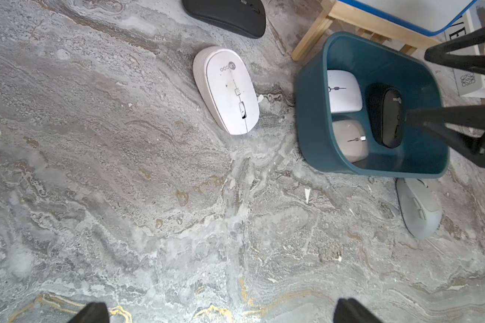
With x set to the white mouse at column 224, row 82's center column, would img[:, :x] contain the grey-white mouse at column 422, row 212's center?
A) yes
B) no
B)
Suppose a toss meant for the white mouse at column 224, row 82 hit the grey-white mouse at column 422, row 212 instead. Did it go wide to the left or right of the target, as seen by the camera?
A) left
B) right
B)
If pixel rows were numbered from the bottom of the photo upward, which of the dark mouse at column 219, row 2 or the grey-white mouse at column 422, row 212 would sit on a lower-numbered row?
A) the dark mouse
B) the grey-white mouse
B)
